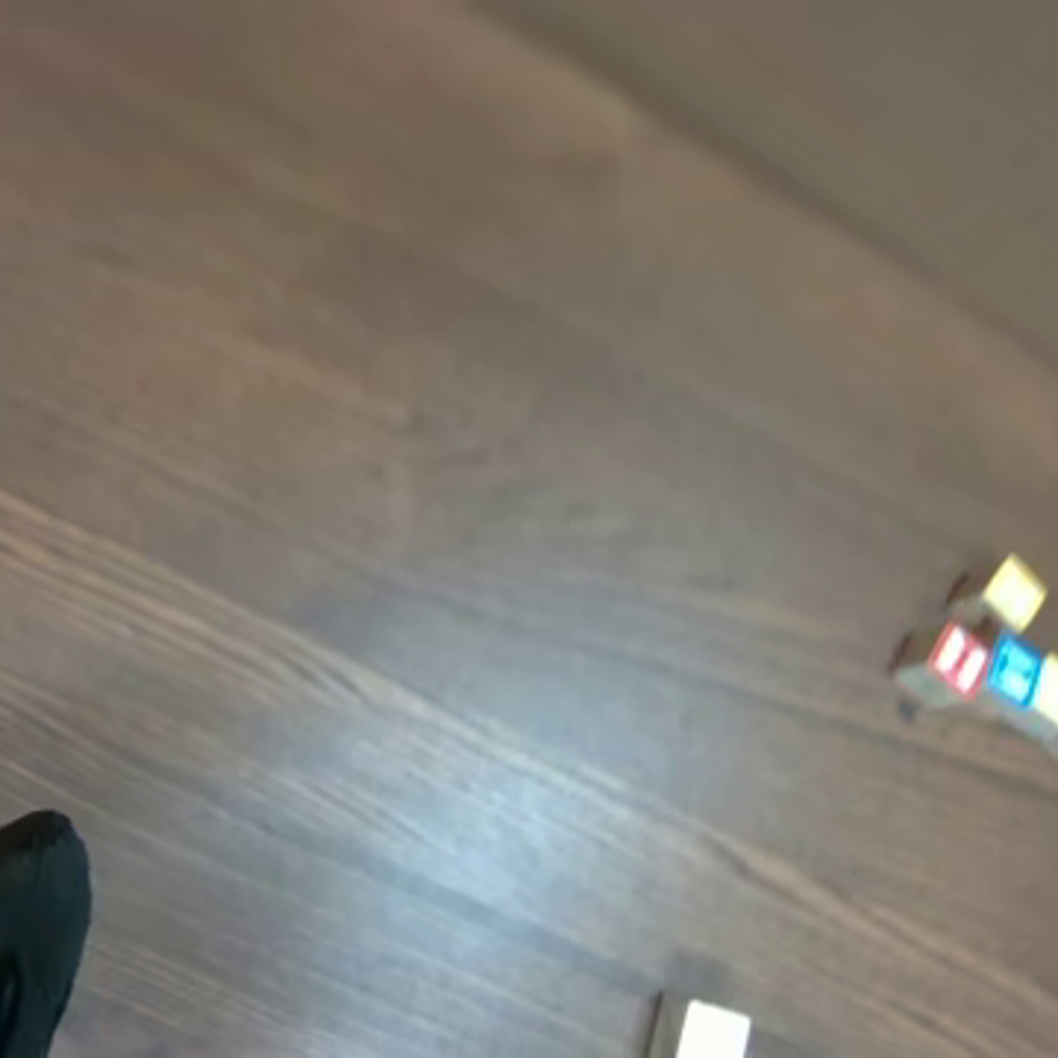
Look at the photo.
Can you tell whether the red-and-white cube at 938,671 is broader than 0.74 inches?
yes

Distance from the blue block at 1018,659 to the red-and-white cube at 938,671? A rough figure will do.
roughly 2 inches

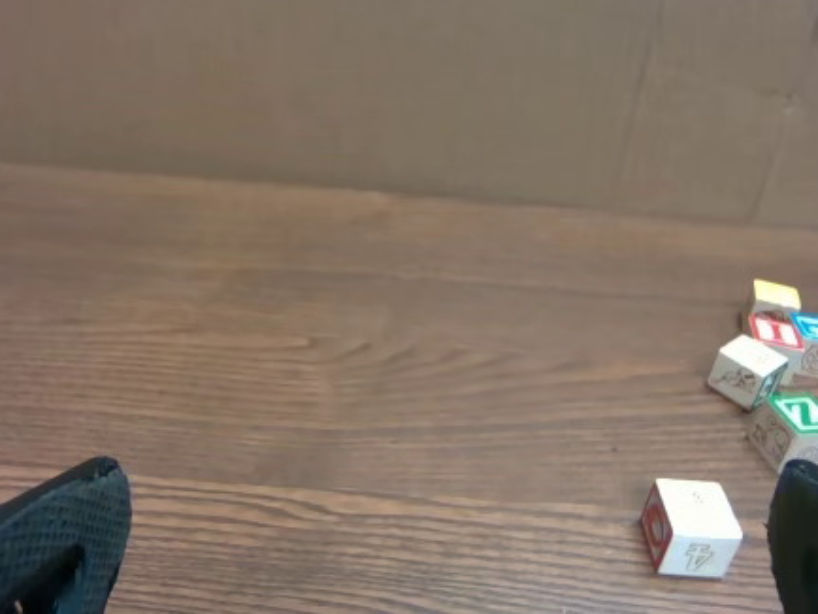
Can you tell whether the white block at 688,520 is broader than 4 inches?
no

